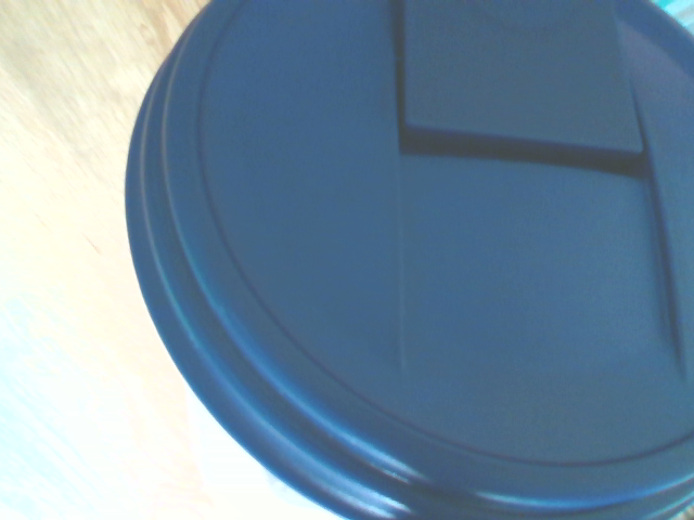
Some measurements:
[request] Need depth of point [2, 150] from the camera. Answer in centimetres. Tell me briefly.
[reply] Point [2, 150] sits 30.7cm from the camera.
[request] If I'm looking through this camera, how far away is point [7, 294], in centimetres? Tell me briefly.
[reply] The camera depth at point [7, 294] is 35.0cm.
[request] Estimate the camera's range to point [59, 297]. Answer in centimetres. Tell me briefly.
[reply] The z-distance from the camera to point [59, 297] is 36.5cm.
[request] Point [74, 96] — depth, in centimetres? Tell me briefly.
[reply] The camera is separated from point [74, 96] by 30.5cm.
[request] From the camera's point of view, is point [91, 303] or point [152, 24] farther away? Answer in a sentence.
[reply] Of point [152, 24] and point [91, 303], the one farther from the camera is point [91, 303].
